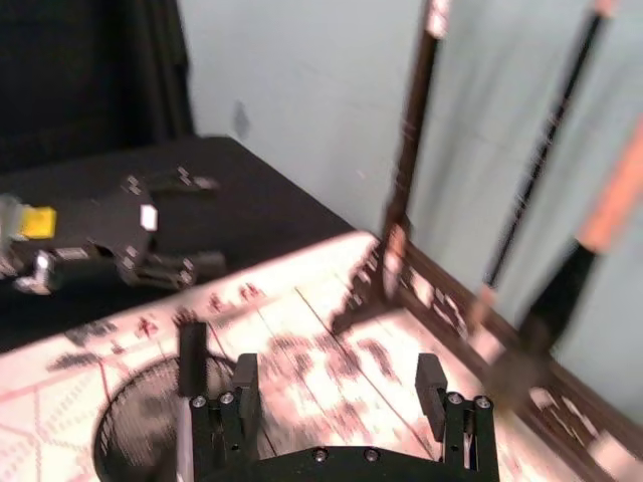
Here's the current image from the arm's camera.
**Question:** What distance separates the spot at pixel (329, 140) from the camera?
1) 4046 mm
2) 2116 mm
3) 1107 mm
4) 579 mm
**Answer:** 4

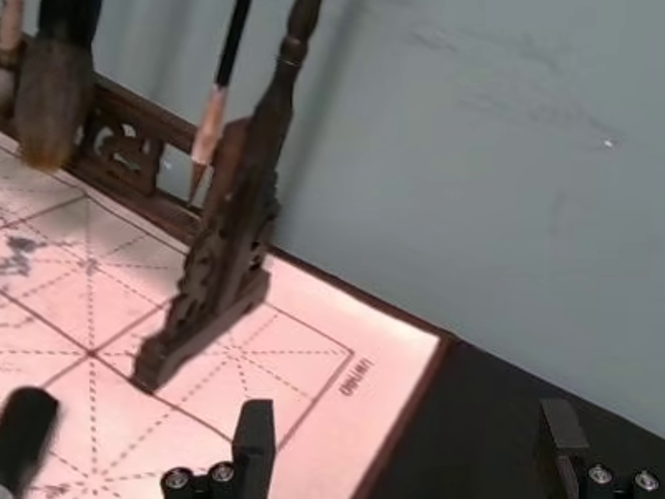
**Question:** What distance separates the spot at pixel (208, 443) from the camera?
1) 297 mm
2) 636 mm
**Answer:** 1

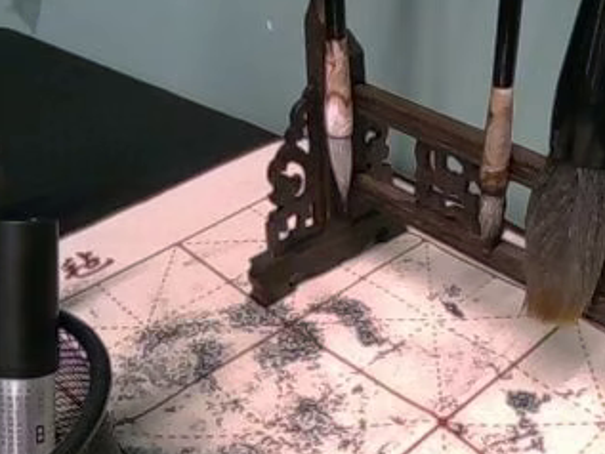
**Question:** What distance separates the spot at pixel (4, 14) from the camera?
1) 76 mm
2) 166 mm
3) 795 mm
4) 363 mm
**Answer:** 3

